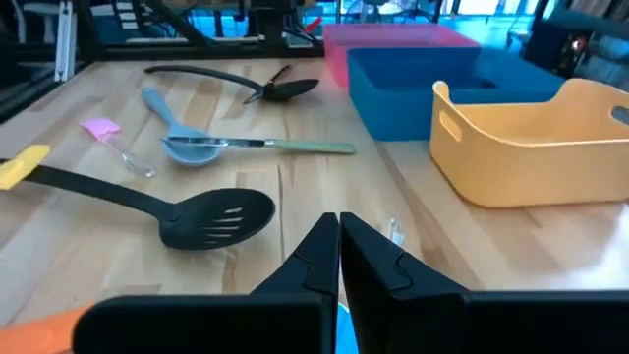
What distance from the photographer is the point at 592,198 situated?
278mm

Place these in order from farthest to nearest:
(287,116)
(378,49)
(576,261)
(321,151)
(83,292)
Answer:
(378,49)
(287,116)
(321,151)
(576,261)
(83,292)

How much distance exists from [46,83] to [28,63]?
3.34 inches

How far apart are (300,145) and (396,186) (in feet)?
0.39

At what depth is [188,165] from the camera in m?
0.35

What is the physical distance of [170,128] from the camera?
42.0 cm

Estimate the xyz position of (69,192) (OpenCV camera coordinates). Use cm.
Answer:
(-23.9, 1.8, 31.1)

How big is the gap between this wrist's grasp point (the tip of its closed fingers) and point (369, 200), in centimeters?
20.6

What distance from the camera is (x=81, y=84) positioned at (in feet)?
1.78

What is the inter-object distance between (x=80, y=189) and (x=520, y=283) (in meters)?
0.37

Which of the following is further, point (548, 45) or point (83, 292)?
point (548, 45)

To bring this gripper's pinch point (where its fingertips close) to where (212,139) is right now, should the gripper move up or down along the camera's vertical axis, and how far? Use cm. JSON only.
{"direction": "up", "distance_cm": 5.8}

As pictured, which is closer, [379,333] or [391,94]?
[379,333]

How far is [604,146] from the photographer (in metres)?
0.24

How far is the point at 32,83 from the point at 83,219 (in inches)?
15.48

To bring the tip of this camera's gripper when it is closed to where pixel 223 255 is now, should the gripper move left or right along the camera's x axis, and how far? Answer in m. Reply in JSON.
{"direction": "left", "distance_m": 0.081}

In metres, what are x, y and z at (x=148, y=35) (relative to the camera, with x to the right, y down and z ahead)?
(-0.361, -0.305, 0.701)

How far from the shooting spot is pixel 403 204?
30.5cm

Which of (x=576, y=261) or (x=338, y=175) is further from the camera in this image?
(x=338, y=175)

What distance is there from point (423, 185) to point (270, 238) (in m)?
0.17

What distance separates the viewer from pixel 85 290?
8.83 inches

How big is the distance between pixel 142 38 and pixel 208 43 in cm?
16.6

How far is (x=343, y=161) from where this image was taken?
362mm

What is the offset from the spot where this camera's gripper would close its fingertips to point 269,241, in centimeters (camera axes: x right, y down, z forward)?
(-4.6, 3.7, 15.6)

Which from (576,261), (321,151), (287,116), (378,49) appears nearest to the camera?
(576,261)

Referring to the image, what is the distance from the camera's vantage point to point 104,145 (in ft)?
1.25

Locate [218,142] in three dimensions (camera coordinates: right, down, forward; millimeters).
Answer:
(-104, -36, 356)
